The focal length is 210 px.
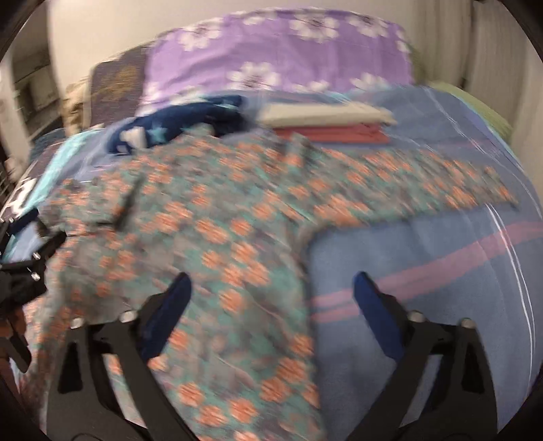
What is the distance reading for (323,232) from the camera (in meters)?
0.186

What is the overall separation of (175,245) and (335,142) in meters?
0.265

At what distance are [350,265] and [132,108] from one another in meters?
1.223

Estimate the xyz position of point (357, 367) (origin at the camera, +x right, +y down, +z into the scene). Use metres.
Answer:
(0.059, 0.107, 0.106)

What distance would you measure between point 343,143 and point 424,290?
244 millimetres

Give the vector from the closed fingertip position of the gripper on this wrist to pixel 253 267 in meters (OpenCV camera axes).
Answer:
(-0.017, 0.008, 0.041)

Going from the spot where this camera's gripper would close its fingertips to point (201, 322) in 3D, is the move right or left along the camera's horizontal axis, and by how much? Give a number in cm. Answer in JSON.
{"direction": "left", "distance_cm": 5.6}

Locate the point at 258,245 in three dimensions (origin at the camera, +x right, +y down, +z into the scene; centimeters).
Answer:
(-1.2, 2.8, 18.4)

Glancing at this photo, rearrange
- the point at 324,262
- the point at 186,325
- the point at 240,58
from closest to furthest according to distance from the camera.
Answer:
the point at 186,325 → the point at 324,262 → the point at 240,58

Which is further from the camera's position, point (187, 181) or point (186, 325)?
point (187, 181)

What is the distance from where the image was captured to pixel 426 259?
0.493 ft

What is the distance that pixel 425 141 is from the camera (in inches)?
15.54

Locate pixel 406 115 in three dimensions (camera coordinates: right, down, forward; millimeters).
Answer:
(399, -293, 473)

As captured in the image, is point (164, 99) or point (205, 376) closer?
point (205, 376)

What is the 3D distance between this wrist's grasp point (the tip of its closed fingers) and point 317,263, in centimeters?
5.2

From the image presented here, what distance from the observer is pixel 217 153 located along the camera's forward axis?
12.09 inches

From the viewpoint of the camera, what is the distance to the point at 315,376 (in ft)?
0.352

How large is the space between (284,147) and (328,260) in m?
0.182

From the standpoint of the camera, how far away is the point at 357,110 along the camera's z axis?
0.970 feet

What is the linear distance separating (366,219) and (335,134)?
0.566 ft

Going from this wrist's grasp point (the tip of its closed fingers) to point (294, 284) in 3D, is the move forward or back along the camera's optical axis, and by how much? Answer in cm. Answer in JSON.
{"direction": "forward", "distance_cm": 2.5}

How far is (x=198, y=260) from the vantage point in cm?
18.0

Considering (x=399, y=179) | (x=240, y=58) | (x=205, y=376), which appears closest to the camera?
(x=205, y=376)

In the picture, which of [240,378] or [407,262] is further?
[407,262]

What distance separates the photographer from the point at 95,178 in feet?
1.039

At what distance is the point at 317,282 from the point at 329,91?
0.917 meters

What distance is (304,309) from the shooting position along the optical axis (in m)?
0.141
